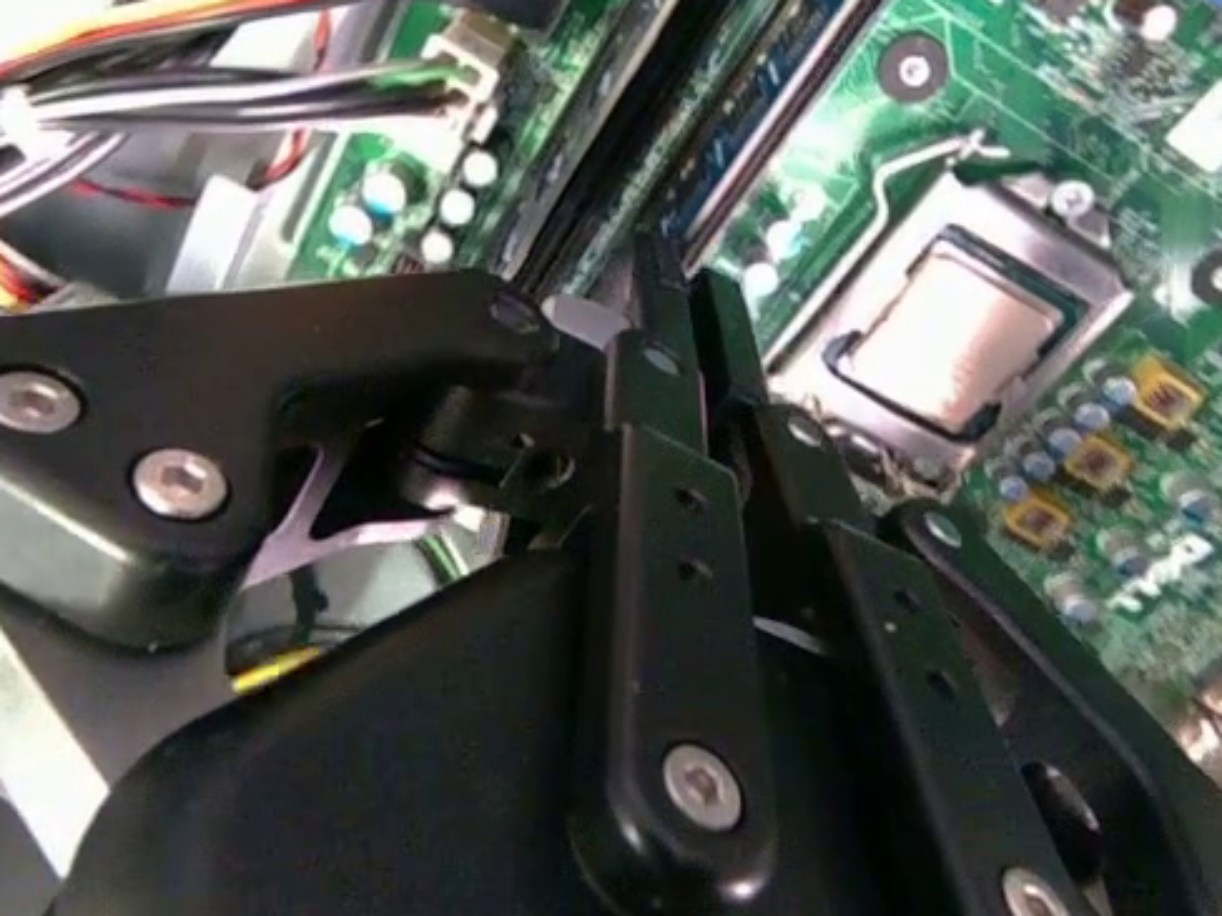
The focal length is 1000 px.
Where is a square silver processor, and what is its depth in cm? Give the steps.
Pixel: (919, 350)
Endpoints: (851, 429), (1048, 215)
Size in the image = √((1048 - 851)² + (429 - 215)²) = 291 px
Physical size ≈ 5.6 cm
Distance from the camera = focal length · physical size / size in the image = 1000 · 5.6 / 291 = 19.2 cm
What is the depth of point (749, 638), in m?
0.081
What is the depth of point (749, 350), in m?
0.156
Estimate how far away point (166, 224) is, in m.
0.209
